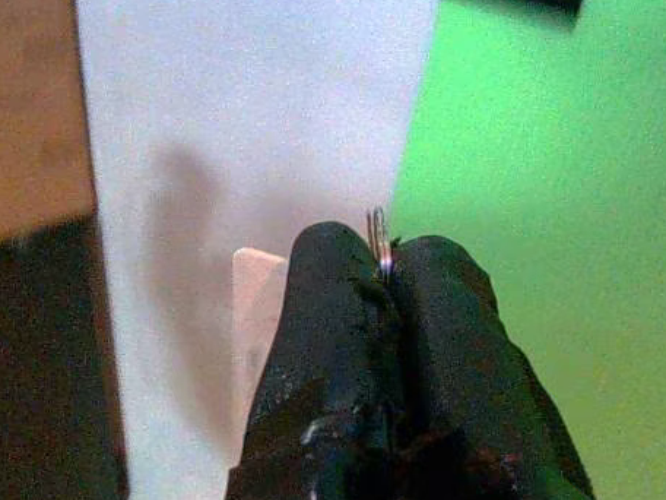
When the surface at column 536, row 385 and the surface at column 304, row 189 are compared by camera distance, the farther is the surface at column 304, row 189.
Of the surface at column 44, row 231 and the surface at column 427, row 355, the camera is closer to the surface at column 427, row 355.
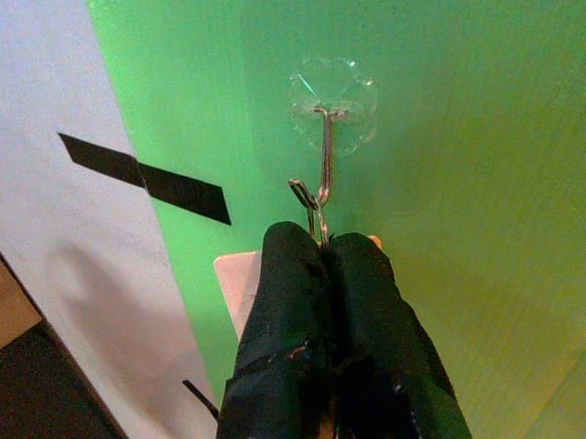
When the keys @ column 307, row 196 and the surface at column 91, row 338 are compared by camera distance, the farther is the surface at column 91, row 338.
Of the surface at column 372, row 88 and the surface at column 81, row 19, the camera is closer to the surface at column 372, row 88.
